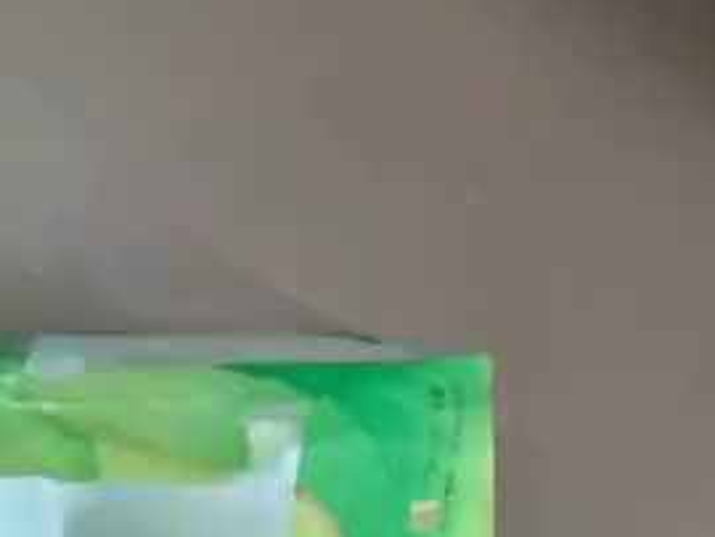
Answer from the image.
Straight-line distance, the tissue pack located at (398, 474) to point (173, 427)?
4.4 centimetres.
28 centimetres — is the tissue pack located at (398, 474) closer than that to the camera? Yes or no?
Yes.
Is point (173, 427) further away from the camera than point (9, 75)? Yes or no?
No.
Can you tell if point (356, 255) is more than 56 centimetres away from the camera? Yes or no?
No.
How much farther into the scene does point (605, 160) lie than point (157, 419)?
9.8 centimetres.
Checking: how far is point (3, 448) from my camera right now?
18.4 centimetres.
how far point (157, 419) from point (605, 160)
15.2 centimetres.
